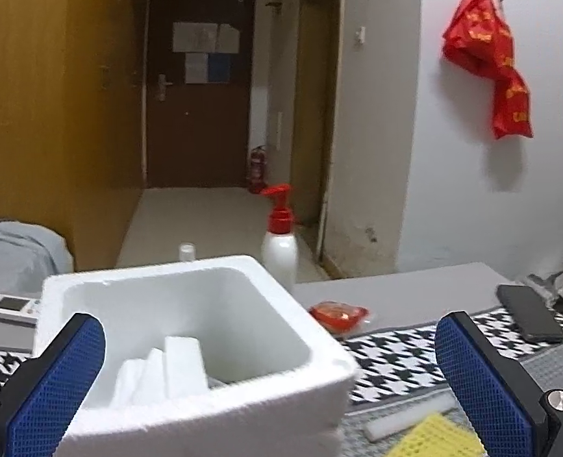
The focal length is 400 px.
**depth from camera for point (258,191)
Measure in feet. Just the number.**
12.7

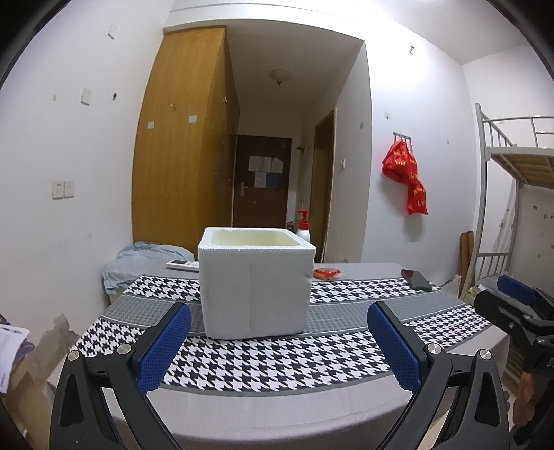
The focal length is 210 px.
**depth from camera for point (278,74)
Measure in feet. Just the number.**
6.9

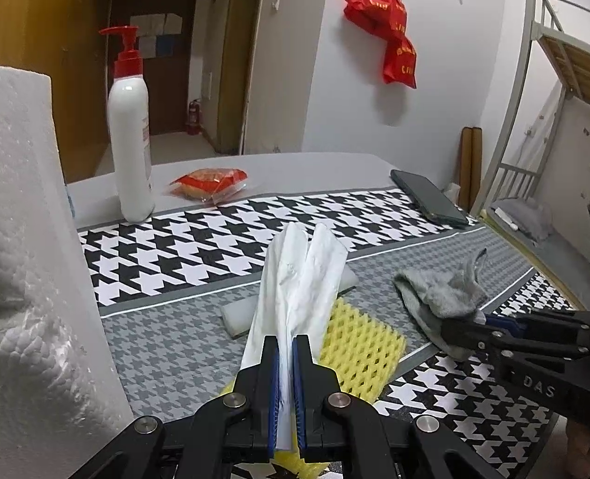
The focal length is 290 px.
**depth from camera for point (409,116)
Measure in feet. Just the number.**
5.0

